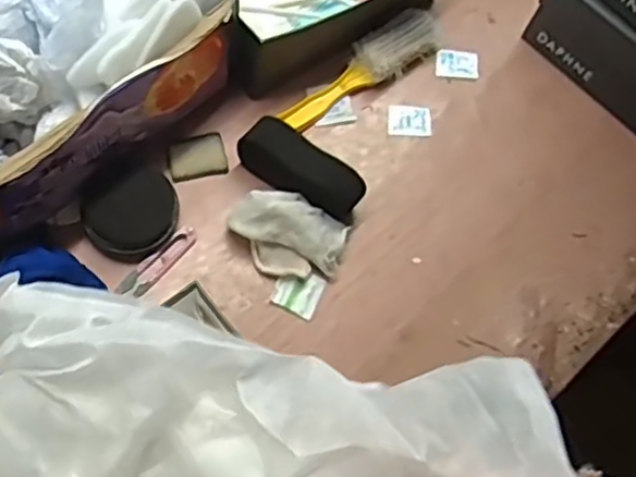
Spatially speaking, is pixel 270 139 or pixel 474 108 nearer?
pixel 270 139

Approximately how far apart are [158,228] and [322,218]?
0.159 meters

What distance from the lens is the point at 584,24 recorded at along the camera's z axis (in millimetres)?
778

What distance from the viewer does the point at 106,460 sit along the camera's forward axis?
1.125 ft

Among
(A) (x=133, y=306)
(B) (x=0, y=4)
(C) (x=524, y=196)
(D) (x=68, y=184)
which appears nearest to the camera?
(A) (x=133, y=306)

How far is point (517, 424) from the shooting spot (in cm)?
39.6

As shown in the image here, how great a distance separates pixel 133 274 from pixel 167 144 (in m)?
0.142

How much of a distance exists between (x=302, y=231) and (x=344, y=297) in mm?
78

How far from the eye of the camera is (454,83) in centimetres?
81.9

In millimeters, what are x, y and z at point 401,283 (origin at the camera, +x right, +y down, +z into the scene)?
(78, 45, 722)

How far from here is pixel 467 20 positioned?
0.847 metres

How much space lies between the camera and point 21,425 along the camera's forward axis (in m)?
0.347

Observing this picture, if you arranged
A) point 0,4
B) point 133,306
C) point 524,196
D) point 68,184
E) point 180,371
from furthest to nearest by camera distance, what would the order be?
point 524,196
point 68,184
point 0,4
point 133,306
point 180,371

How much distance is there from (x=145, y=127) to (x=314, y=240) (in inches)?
7.95

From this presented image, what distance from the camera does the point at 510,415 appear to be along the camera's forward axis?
1.309 feet

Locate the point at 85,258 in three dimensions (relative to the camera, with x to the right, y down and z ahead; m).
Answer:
(-0.229, 0.020, 0.687)

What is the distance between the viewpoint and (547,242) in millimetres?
755

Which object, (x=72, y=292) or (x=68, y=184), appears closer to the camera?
(x=72, y=292)

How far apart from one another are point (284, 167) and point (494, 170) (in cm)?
22.6

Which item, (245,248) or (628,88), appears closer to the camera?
(245,248)

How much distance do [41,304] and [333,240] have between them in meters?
0.374

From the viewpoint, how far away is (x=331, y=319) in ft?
2.288

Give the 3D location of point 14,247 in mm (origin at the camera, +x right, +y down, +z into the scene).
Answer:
(-298, 9, 679)
